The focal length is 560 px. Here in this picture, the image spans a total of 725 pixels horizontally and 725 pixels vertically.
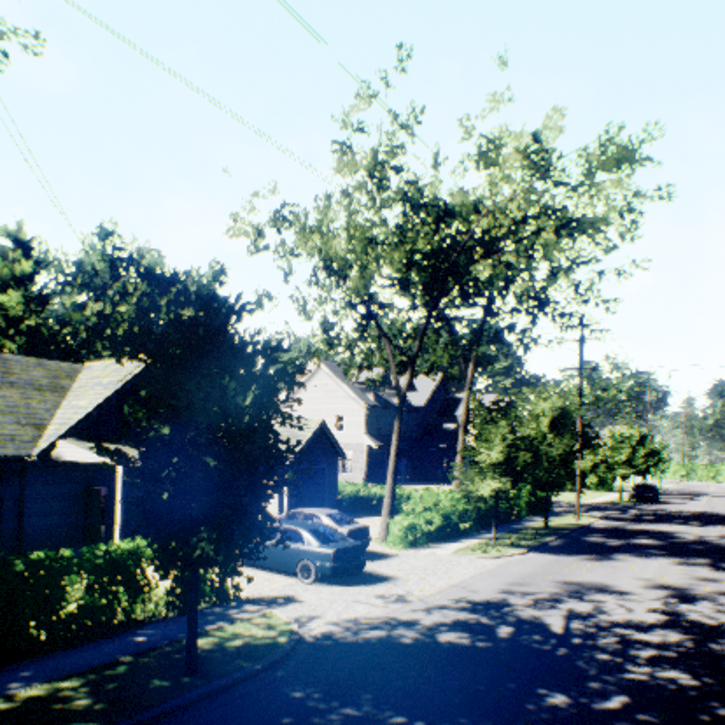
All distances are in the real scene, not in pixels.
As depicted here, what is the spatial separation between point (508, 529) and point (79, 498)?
2081cm

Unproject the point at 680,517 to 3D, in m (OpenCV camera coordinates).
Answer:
(21.17, 10.76, 40.15)

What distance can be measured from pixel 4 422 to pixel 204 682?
50.6ft

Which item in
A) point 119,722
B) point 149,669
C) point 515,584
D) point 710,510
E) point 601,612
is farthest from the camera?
point 710,510

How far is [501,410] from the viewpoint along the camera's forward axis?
23.7 meters

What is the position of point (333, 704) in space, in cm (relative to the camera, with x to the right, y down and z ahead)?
(-43, 534, 811)

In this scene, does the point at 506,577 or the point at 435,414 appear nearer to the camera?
the point at 506,577

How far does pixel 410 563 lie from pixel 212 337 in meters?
13.5

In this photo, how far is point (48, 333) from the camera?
48413 mm

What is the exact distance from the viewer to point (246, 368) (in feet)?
30.5

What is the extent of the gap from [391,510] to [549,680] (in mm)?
14882

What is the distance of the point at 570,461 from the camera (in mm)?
29223

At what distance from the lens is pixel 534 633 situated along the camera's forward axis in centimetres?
1242

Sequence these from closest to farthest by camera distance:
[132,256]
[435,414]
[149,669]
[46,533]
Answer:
[149,669] < [46,533] < [435,414] < [132,256]

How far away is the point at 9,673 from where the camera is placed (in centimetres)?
796

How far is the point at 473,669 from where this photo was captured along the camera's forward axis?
995cm

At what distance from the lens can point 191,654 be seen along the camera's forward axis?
848 cm

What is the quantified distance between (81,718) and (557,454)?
26464 millimetres

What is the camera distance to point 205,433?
7844mm

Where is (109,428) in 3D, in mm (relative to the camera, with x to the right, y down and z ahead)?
(-10369, 2672, 21600)

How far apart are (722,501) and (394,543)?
156 ft

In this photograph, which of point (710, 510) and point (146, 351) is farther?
point (710, 510)
